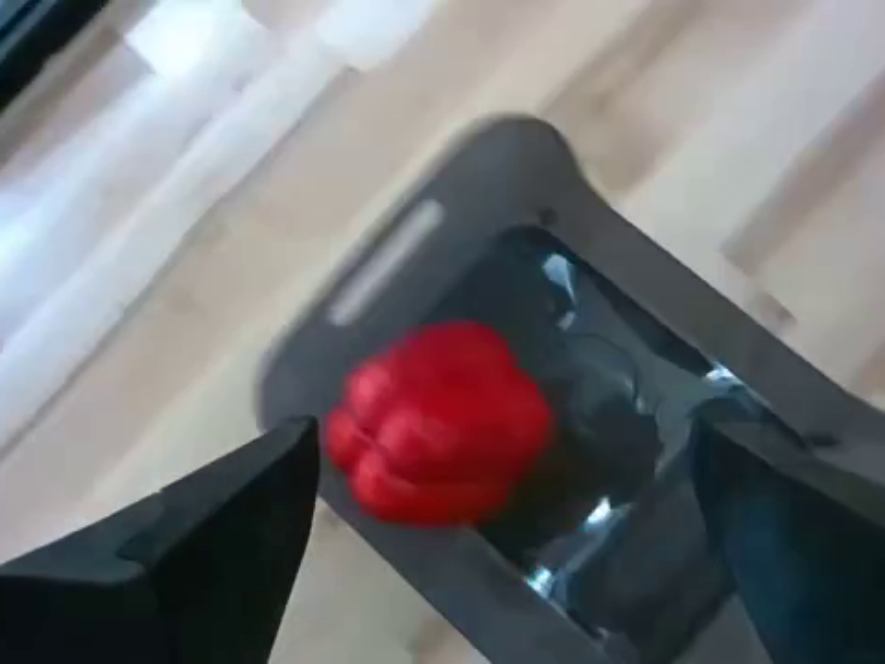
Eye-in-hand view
- required jaw opening for the red bell pepper (centimeters): 7.2
- estimated depth of the red bell pepper (centimeters): 19.1
